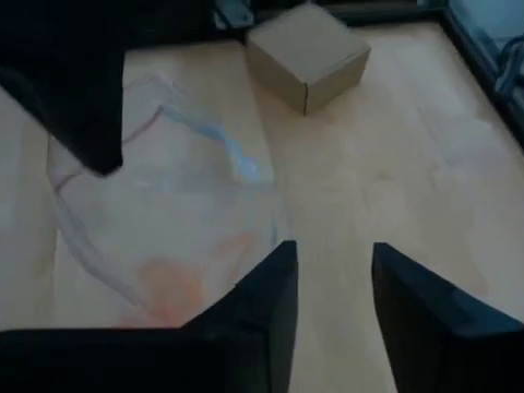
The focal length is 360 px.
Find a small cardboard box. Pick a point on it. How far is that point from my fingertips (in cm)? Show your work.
Where the fingertips would meet: pixel (332, 258), depth ≈ 10.9 cm
Small cardboard box: pixel (308, 55), depth ≈ 40.2 cm
Ahead = object depth - fingertip depth = 40.2 - 10.9 = 29.3 cm
Right of the fingertips ≈ 0.1 cm
Down from the fingertips ≈ -18.1 cm
Total distance = sqrt(ahead^2 + right^2 + down^2) = sqrt(29.3^2 + 0.1^2 + (-18.1)^2) = 34.4 cm
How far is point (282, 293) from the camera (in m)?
0.072
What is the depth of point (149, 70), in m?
0.442
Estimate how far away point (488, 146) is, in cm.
42.3
